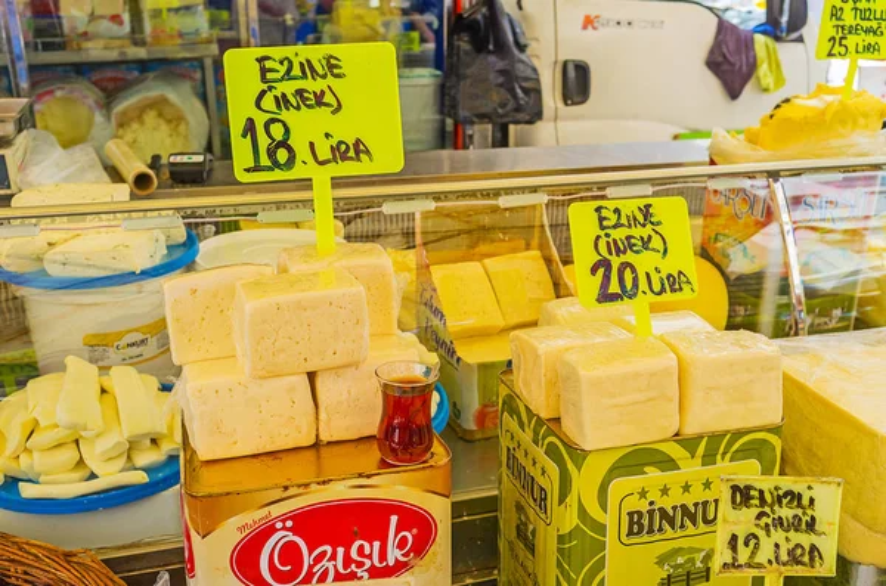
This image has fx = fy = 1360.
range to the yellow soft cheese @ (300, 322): 108 cm
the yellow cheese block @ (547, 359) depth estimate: 113 cm
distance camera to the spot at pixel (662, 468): 111 cm
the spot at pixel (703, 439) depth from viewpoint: 111 cm
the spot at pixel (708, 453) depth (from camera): 111 cm
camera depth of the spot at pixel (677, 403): 110 cm
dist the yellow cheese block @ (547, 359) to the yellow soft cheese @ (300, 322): 21 cm
